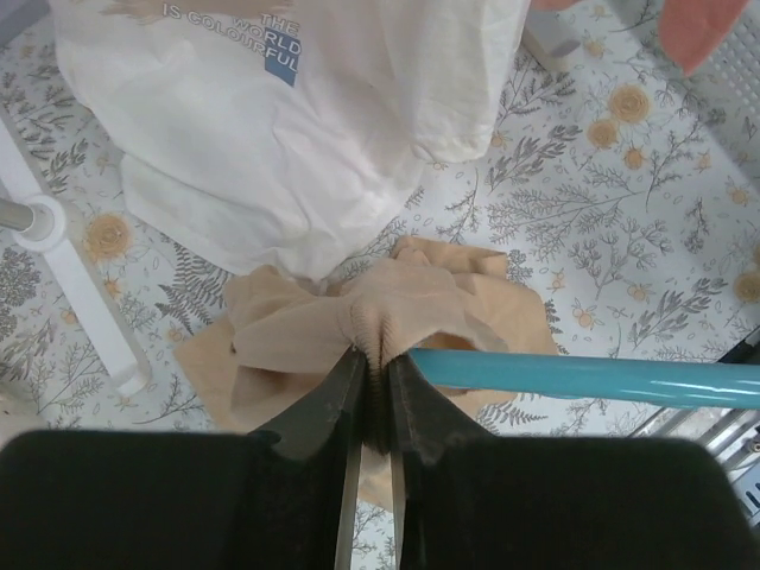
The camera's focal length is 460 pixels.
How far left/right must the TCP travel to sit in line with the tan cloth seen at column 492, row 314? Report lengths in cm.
Probably 10.3 centimetres to the right.

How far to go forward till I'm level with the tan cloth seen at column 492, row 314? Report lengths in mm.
171 millimetres.

